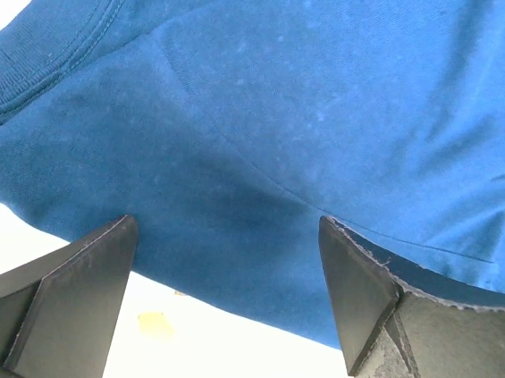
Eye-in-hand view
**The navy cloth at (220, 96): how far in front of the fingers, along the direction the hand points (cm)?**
About 3.5 cm.

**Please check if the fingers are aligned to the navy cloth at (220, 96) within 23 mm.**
nope

